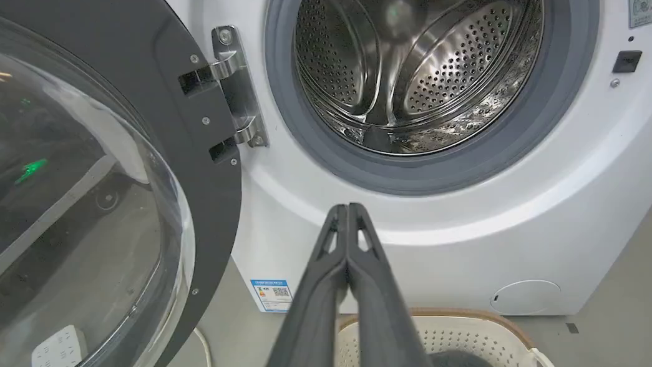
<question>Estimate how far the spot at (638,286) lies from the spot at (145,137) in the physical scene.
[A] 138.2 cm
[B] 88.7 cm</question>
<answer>B</answer>
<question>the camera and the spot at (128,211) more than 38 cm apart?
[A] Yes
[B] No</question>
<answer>B</answer>
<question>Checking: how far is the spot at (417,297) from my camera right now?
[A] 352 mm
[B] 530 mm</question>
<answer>B</answer>
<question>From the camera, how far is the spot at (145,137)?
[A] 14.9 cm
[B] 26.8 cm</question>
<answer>B</answer>
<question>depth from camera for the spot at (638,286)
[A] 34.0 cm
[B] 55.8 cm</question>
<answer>B</answer>
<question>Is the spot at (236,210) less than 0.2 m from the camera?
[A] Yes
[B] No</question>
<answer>B</answer>
